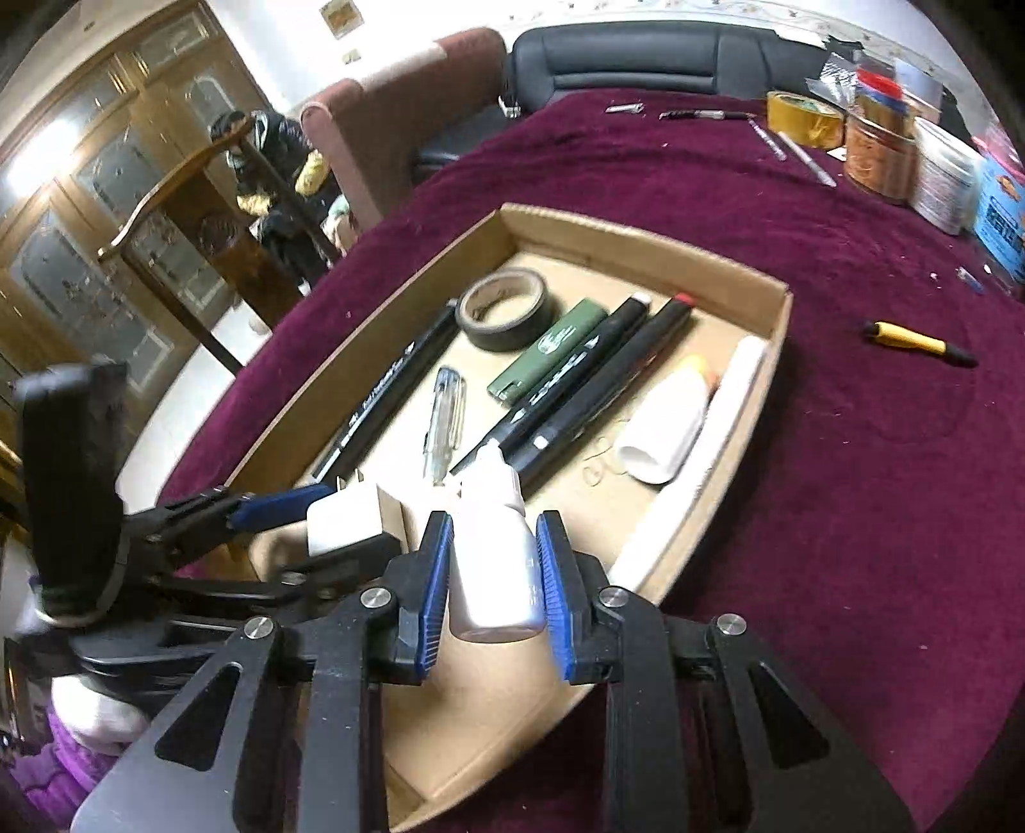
How much jaw opening does the white dropper bottle @ column 496, row 597 require?
1) 12 mm
2) 23 mm
3) 6 mm
4) 43 mm
-> 2
How far are the shallow cardboard tray @ column 489, row 701 and the white dropper bottle @ column 496, row 597 from each other?
1) 48 mm
2) 79 mm
3) 131 mm
-> 2
How far is the shallow cardboard tray from me, looking through this camera?
1) 281 mm
2) 132 mm
-> 2
How far off is the white dropper bottle @ column 496, row 597 from whoever took this picture?
1) 29 mm
2) 52 mm
3) 94 mm
-> 3
